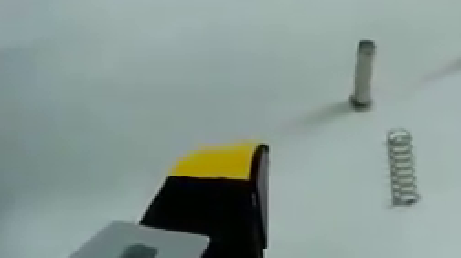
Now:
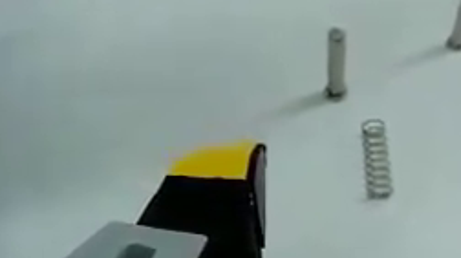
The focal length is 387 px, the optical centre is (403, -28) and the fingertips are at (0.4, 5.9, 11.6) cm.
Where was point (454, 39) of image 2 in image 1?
out of view
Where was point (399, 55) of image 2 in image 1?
[426, 68]
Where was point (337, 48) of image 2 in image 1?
[366, 59]
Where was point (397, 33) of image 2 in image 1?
[423, 46]
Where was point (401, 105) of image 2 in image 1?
[426, 115]
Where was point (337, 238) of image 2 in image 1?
[361, 243]
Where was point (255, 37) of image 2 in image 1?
[279, 47]
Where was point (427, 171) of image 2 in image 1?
[449, 179]
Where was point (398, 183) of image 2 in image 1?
[422, 191]
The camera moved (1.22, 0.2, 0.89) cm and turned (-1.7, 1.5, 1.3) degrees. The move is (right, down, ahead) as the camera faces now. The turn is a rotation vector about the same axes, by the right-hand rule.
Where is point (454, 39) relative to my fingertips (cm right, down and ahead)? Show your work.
Match in image 1: out of view, so can't triangulate
Depth ≈ 32.5 cm
Right of the camera = (x − centre x) × depth / focal length = (454 − 403) × 32.5 / 387 = 4.3 cm
Down from the camera = (y − centre y) × depth / focal length = (39 − (-28)) × 32.5 / 387 = 5.6 cm
Offset = (right, down, depth) − fingertips = (4.3, 5.6, 32.5) − (0.4, 5.9, 11.6) = (3.9, -0.3, 20.9) cm
Is that point where the fingertips would close? no
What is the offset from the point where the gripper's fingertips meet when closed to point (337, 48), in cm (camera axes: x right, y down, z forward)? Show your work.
Match in image 1: (366, 59)
Lens distortion: small
With the camera's turn undone = (366, 59) rotated by (1.7, -1.5, -1.3) degrees = (358, 48)
Disparity in x = 358 − 337 = 21 px
Pixels from centre = 358 − 403 = -45 px
Depth = (focal length × move right − pixels from centre × move ahead) / disparity = (387 × 1.22 − (-45) × 0.89) / 21 = (472.14 − (-40.05)) / 21 = 512.19 / 21 = 24.4 cm
Right of the camera = (x − centre x) × depth / focal length = (337 − 403) × 24.4 / 387 = -4.2 cm
Down from the camera = (y − centre y) × depth / focal length = (48 − (-28)) × 24.4 / 387 = 4.8 cm
Offset = (right, down, depth) − fingertips = (-4.2, 4.8, 24.4) − (0.4, 5.9, 11.6) = (-4.6, -1.1, 12.8) cm
Is that point where the fingertips would close? no
